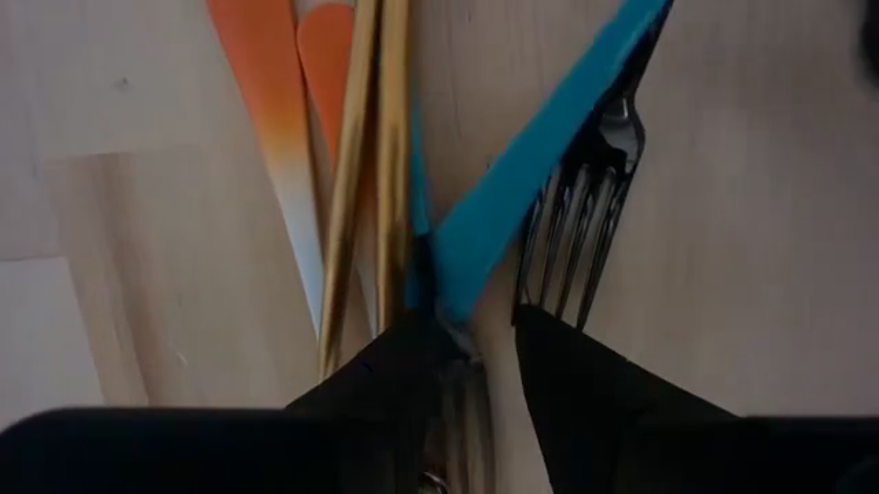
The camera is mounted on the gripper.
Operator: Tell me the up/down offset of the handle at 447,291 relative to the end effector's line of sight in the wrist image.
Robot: 0.9 cm up relative to the gripper axis.
